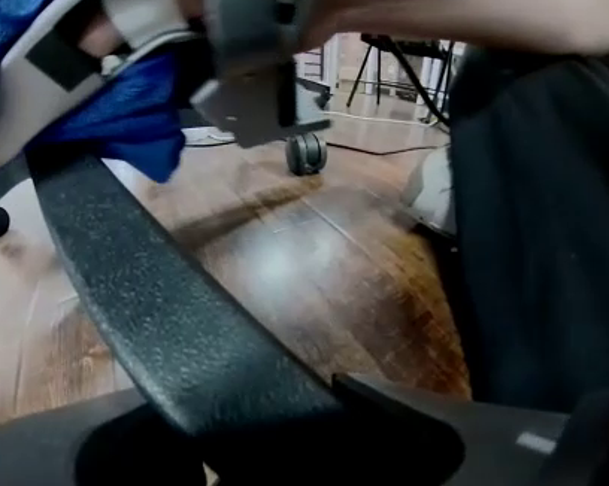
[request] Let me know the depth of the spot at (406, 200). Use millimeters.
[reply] 210 millimeters
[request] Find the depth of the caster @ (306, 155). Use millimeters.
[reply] 328 millimeters
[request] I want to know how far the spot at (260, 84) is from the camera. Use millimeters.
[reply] 92 millimeters
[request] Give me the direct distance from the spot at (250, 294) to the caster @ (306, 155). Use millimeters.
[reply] 237 millimeters
